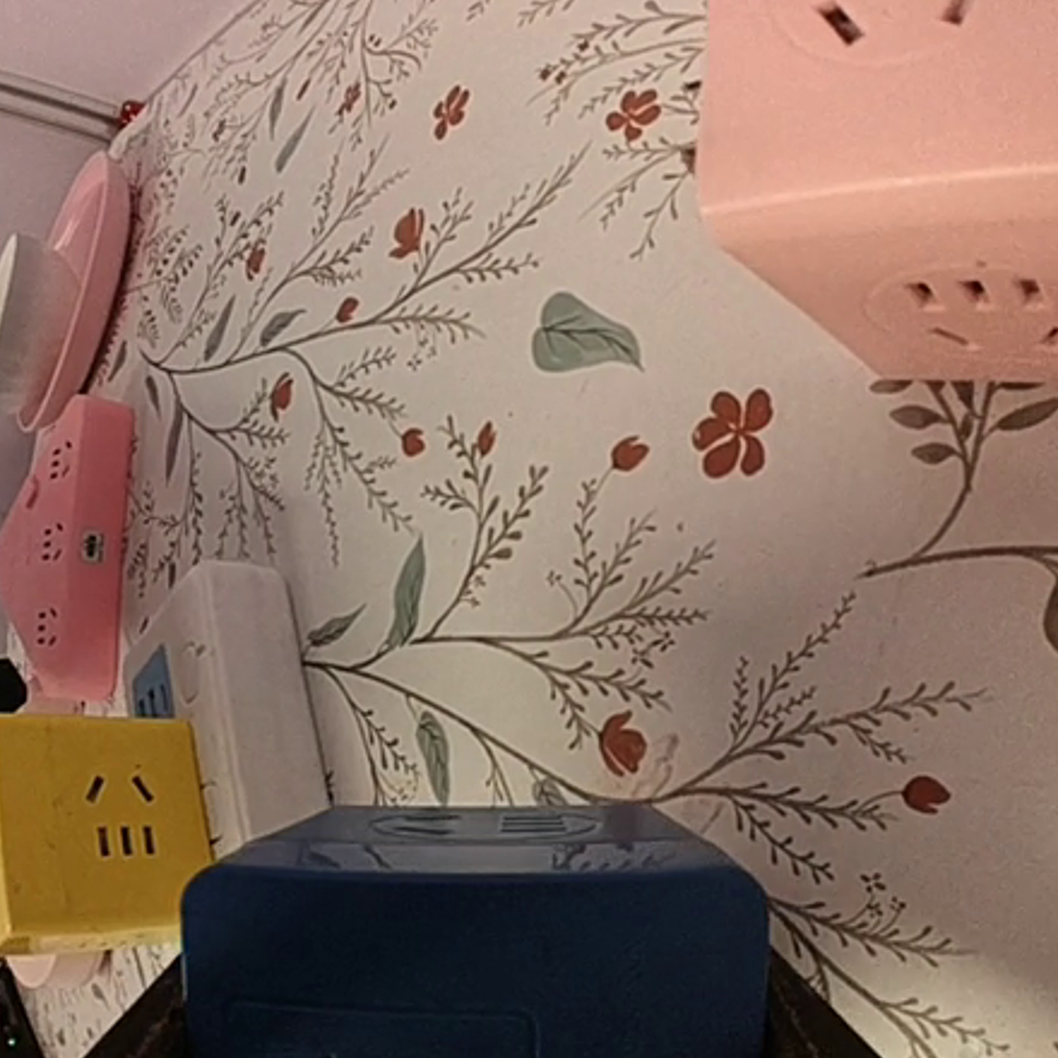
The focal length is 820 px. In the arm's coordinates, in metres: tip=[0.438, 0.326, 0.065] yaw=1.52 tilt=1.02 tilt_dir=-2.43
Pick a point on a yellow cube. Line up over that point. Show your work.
Yellow cube: at (87, 804)
Going straight down, the gripper lands at: (474, 990)
Offset right in the image ≈ -0.136 m
Offset up in the image ≈ 0.015 m
Image right, in the arm's axes = (cos(yaw), sin(yaw)) = (cos(1.52), sin(1.52)) = (0.051, 0.999)
Image up, in the arm's axes = (-sin(yaw), cos(yaw)) = (-0.999, 0.051)
Move = offset right · image right + offset up · image up = -0.136 · (0.051, 0.999) + 0.015 · (-0.999, 0.051) = (-0.022, -0.135) m
Target = tip + move = (0.438, 0.326) + (-0.022, -0.135) = (0.416, 0.191) m
Distance to move = √((-0.022)² + (-0.135)²) = 0.137 m
Lined up already (within 0.02 m)? 0.137 ≥ 0.02, so no
